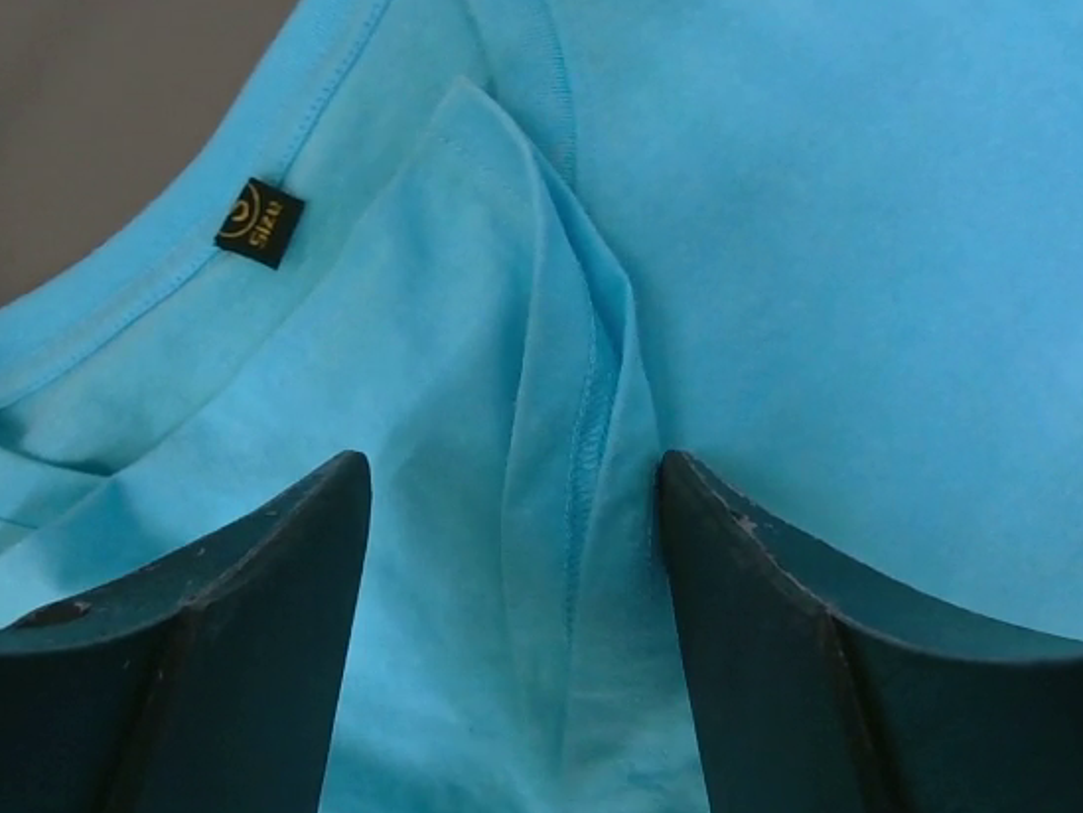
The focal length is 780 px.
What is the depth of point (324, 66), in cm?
16.6
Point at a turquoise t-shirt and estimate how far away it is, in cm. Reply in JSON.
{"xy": [772, 180], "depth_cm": 14.7}
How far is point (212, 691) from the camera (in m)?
0.074
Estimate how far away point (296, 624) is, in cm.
10.1
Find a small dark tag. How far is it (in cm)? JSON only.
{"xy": [259, 227], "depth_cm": 16.2}
